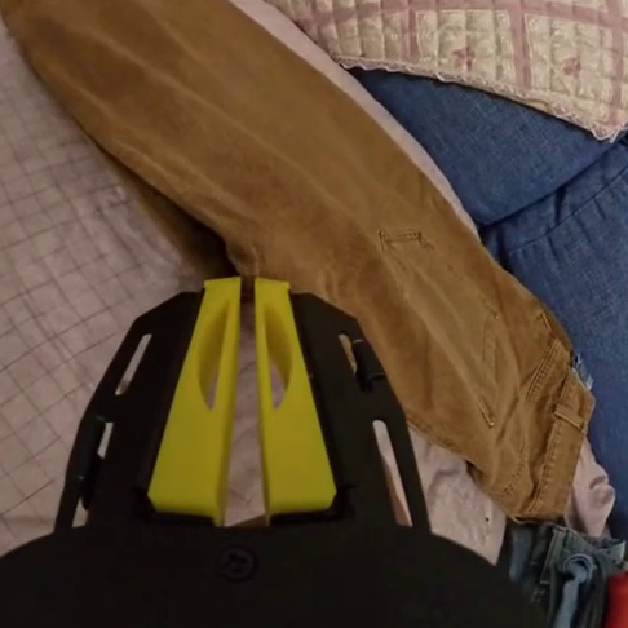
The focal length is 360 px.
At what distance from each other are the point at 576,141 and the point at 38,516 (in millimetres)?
1383

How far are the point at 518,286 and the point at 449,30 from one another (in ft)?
2.364

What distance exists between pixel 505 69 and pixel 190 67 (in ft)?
2.598

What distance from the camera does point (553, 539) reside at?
0.657m

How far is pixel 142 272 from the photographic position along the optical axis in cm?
46.3

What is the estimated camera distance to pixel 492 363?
844 millimetres

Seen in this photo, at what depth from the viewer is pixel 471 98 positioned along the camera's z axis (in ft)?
2.797

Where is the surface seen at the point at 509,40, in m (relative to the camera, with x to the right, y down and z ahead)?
(0.540, -0.692, 0.722)

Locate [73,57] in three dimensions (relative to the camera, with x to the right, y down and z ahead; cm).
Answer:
(-42.5, -46.5, 46.3)

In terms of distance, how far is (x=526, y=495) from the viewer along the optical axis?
0.693 m

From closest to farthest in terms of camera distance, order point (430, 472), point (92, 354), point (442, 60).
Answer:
point (92, 354) < point (430, 472) < point (442, 60)

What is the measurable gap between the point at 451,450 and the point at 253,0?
1.314 meters

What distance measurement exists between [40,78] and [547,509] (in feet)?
4.486

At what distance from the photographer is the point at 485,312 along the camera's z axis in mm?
893

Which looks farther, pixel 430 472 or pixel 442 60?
pixel 442 60

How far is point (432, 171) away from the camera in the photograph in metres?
0.989

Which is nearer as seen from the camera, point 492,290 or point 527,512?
point 527,512

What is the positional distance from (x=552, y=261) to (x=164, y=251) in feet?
3.378

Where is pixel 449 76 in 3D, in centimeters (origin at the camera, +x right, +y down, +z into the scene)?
(38.5, -62.7, 83.2)

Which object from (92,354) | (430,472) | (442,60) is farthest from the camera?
(442,60)

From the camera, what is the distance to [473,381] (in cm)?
76.9

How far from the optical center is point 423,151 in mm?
997

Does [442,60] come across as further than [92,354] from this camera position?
Yes
